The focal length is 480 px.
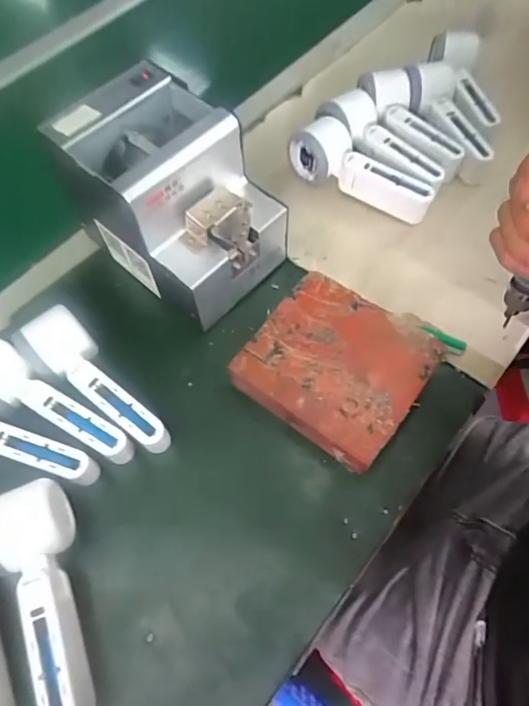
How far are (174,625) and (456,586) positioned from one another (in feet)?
0.899

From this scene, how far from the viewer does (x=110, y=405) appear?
0.395 m

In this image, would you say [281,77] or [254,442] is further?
[281,77]

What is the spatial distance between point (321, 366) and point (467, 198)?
10.99 inches

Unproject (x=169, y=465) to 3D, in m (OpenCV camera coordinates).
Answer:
(-0.082, 0.097, 0.408)

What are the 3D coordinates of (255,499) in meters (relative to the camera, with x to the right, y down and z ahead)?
(-0.008, 0.121, 0.396)

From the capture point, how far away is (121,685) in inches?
13.30

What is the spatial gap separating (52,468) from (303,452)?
0.203 m

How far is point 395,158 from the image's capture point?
0.514 meters

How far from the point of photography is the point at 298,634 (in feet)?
1.155

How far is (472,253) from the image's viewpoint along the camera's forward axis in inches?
19.19

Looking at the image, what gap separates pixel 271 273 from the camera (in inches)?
19.36

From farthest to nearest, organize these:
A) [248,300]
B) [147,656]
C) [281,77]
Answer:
[281,77]
[248,300]
[147,656]

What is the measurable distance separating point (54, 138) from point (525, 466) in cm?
56.4

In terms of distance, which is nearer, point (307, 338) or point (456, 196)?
point (307, 338)

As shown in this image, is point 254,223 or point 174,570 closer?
point 174,570

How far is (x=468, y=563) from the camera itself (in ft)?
1.502

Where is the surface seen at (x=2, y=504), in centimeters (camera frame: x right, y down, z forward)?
(-19.9, 11.5, 36.2)

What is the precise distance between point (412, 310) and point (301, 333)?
4.97 inches

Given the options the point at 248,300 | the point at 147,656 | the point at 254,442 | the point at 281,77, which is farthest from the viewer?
the point at 281,77

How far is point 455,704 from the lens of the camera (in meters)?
0.426

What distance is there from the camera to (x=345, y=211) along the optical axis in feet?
1.738

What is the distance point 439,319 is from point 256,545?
10.64 inches
